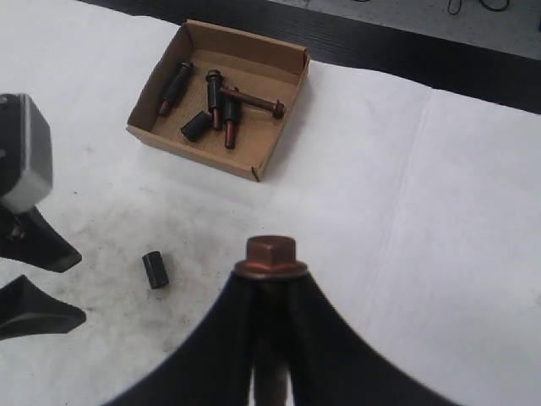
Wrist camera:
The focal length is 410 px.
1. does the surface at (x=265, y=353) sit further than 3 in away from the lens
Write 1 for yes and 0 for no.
1
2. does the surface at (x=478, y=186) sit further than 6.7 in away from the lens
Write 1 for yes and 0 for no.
1
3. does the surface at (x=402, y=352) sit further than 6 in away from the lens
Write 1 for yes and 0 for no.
1
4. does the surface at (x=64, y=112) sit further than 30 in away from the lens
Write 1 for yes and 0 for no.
0
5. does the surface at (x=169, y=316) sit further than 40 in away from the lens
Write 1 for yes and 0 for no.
0
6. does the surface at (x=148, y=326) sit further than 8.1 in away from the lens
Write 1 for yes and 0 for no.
1
